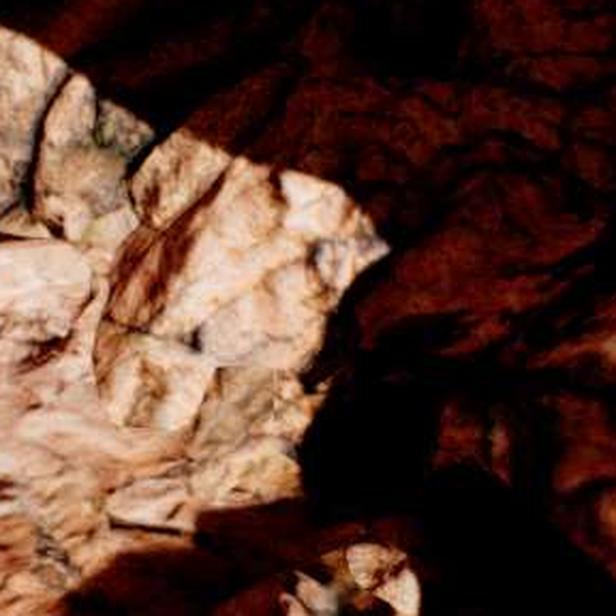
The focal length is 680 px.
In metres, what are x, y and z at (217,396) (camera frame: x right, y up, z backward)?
(-0.85, -0.85, -6.22)

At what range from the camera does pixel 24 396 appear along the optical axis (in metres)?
6.36

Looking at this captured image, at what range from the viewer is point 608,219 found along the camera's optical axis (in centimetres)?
578

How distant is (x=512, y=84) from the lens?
22.6ft

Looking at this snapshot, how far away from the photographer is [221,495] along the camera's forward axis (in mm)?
5707

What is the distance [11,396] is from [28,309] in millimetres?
1260

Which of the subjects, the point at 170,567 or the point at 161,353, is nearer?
the point at 170,567

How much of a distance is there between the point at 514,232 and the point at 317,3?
3611mm

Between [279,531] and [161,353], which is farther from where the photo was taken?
[161,353]

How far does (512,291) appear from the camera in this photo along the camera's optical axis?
5650 millimetres

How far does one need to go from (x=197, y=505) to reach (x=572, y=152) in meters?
4.44

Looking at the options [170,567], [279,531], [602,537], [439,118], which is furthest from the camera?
[439,118]

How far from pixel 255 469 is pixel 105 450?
1383 mm

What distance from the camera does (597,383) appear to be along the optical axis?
4.28 m

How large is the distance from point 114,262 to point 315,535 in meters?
4.08

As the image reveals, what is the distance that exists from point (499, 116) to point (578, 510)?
4012mm

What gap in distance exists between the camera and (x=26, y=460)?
564cm

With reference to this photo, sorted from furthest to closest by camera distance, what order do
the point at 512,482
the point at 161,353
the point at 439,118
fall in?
the point at 439,118
the point at 161,353
the point at 512,482

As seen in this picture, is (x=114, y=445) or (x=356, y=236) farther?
(x=356, y=236)

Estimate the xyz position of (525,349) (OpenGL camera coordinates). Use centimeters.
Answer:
(158, -35, -520)

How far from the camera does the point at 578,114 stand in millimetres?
6601

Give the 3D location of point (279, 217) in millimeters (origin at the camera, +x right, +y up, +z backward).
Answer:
(-306, 812, -6809)

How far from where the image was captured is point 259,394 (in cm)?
626
